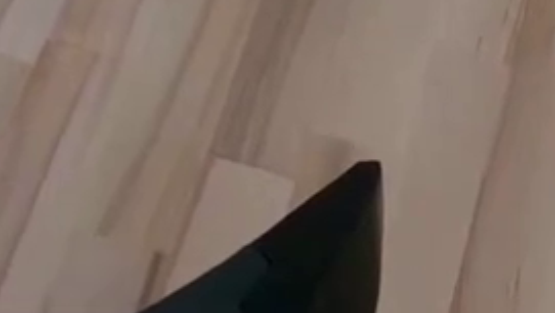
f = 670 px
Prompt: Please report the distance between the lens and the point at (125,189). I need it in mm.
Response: 347 mm.

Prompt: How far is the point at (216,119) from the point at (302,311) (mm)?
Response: 288 mm.

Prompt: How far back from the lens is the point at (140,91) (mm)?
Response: 351 mm.

